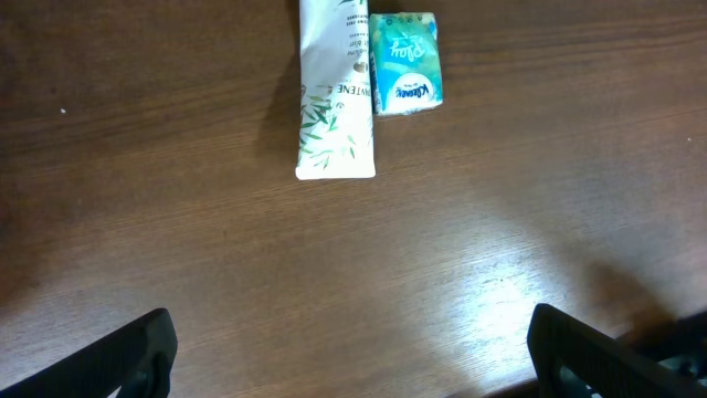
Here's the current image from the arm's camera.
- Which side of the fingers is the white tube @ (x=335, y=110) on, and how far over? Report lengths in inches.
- 0.5 in to the left
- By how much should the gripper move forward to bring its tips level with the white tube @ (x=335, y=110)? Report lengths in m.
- 0.194 m
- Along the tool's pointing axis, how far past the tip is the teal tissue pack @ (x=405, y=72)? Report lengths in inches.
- 8.9 in
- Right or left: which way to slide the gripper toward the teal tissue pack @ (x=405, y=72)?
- Right
